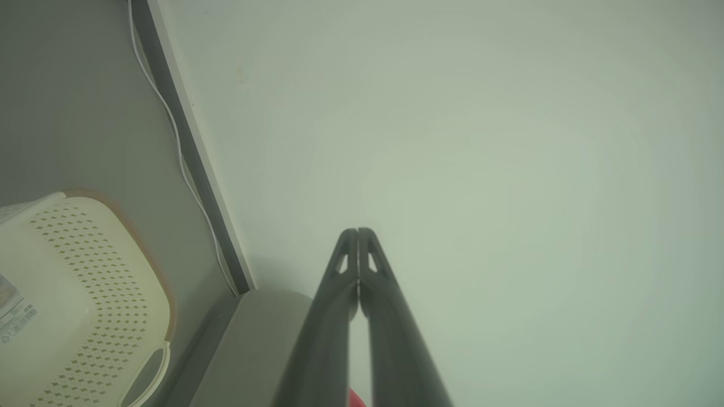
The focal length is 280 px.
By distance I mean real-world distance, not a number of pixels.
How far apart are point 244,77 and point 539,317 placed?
1.178 m

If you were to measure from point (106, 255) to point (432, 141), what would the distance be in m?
0.688

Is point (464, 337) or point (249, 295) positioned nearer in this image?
point (249, 295)

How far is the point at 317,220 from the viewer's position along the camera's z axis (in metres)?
0.836

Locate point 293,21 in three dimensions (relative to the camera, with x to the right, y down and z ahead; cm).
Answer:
(-15.1, -41.7, 58.1)

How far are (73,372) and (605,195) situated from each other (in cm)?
120.0

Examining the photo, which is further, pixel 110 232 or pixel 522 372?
pixel 522 372

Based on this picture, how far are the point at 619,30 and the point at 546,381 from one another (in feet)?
4.168

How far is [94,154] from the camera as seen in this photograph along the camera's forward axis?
0.493 meters

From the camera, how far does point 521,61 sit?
59.5cm

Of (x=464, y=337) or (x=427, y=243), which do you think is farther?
(x=464, y=337)

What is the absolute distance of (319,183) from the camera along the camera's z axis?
0.774 metres

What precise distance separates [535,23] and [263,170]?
2.374ft

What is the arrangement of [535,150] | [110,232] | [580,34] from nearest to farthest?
[110,232] → [580,34] → [535,150]

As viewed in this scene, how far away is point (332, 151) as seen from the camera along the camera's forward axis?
725 mm

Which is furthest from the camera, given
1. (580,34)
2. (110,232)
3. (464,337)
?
(464,337)

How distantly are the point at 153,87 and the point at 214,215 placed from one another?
37.0 cm

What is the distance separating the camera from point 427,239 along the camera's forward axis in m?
0.842

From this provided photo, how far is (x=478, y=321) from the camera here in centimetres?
99.5

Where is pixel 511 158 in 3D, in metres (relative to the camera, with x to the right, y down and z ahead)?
(0.378, -0.145, 0.702)

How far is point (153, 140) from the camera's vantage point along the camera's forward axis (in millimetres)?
639

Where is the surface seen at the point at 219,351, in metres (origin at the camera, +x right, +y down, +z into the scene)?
(-0.346, 0.329, 0.649)

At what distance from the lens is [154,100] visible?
641 millimetres
